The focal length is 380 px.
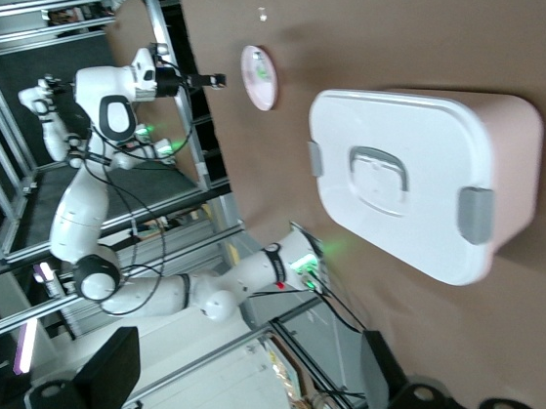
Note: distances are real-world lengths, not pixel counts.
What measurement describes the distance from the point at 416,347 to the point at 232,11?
1.041 m

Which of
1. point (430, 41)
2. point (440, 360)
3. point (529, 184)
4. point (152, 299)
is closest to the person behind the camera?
point (529, 184)

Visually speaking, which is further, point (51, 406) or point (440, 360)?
point (440, 360)

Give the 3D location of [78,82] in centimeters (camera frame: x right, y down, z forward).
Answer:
(-39.6, -24.9, 76.8)

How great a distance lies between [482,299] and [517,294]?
74 millimetres

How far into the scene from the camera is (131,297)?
0.964 m

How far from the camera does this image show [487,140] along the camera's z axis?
374 millimetres

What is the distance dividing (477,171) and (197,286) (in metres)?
0.841

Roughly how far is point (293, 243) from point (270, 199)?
0.251 m

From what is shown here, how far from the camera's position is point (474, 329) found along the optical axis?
69.6 cm

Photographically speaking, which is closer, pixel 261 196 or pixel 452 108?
pixel 452 108

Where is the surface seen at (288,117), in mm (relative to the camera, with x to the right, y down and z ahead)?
(43, -240, 1043)

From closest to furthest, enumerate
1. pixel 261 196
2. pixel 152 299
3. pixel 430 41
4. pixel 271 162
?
pixel 430 41 → pixel 152 299 → pixel 271 162 → pixel 261 196

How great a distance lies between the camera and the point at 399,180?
0.495 m

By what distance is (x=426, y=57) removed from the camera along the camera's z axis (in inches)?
22.50

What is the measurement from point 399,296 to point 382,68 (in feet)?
1.686

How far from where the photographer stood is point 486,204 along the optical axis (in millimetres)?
393

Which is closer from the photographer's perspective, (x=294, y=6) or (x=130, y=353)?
(x=130, y=353)

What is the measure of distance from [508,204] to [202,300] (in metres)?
0.814

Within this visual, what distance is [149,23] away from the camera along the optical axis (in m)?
2.128

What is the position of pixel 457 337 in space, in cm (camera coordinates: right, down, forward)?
(36.9, 26.5, 74.7)

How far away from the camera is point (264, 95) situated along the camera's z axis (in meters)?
1.096

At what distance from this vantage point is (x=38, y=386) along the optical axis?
0.352 feet
